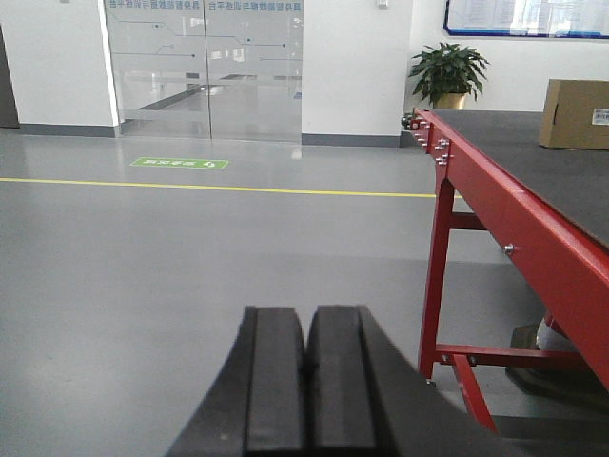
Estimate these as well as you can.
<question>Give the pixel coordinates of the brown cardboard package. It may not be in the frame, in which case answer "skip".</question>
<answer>(576,113)</answer>
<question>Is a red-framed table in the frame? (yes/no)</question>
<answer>Yes</answer>
